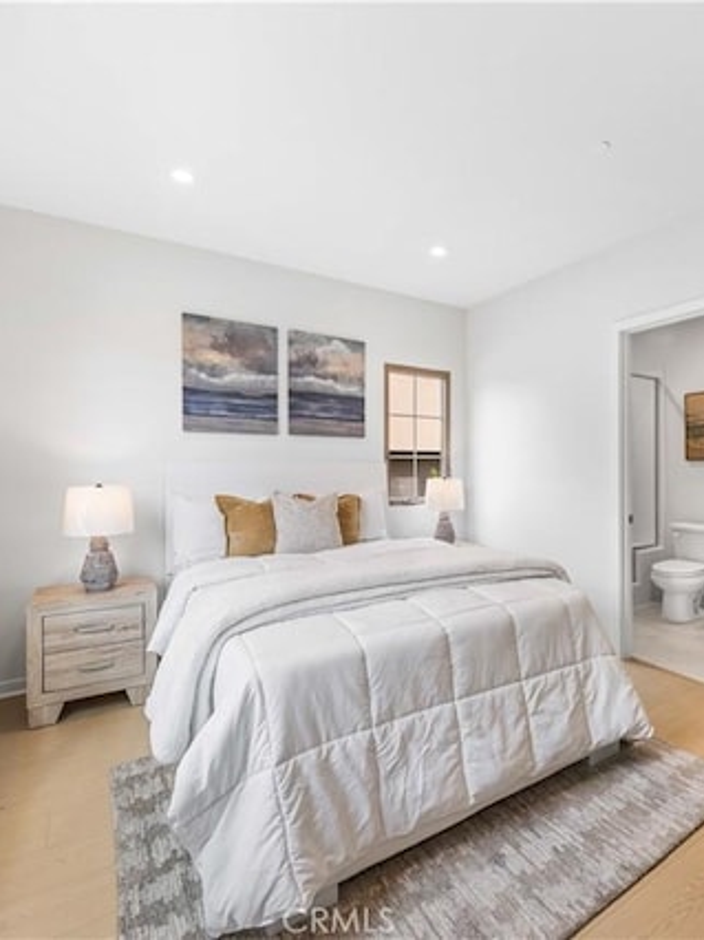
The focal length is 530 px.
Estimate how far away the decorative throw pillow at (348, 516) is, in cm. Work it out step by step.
Edge pixels: (349, 493), (349, 545)
True size ≈ 33.9 cm
Size in the image = 545 - 493 = 52 px
Distance = focal length * true size / size in the image = 530 * 33.9 / 52 = 345.5 cm
